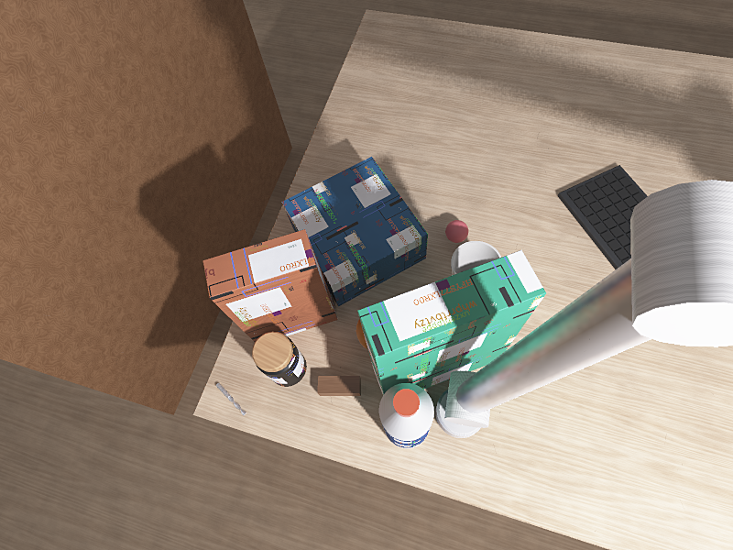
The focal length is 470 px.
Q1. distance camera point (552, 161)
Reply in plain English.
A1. The scene depth at point (552, 161) is 35.3in.

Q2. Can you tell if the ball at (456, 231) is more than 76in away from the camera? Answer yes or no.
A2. No.

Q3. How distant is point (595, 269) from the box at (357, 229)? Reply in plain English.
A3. Measured in 3D, the distance from the box at (357, 229) to point (595, 269) is 16.0in.

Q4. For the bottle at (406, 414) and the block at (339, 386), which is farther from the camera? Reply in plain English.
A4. Of the bottle at (406, 414) and the block at (339, 386), the one with the larger depth is the block.

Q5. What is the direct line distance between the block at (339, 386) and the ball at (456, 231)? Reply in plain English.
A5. From the block at (339, 386) to the ball at (456, 231) it is 12.8in.

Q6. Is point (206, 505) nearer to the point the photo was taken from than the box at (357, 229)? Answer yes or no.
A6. No.

